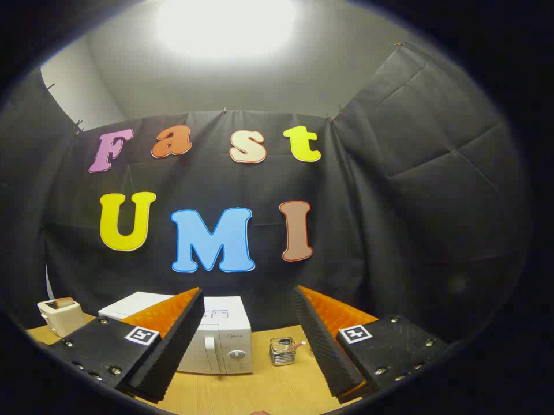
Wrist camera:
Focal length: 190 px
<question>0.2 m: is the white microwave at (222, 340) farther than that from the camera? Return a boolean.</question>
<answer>true</answer>
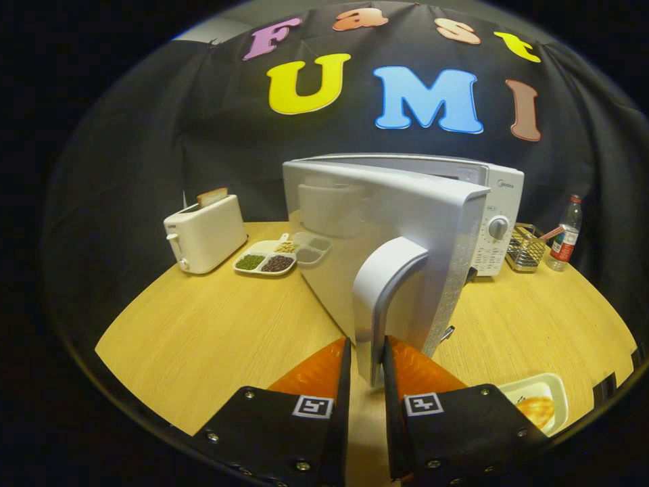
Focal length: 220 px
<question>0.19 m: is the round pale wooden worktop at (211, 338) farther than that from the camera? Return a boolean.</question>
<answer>true</answer>
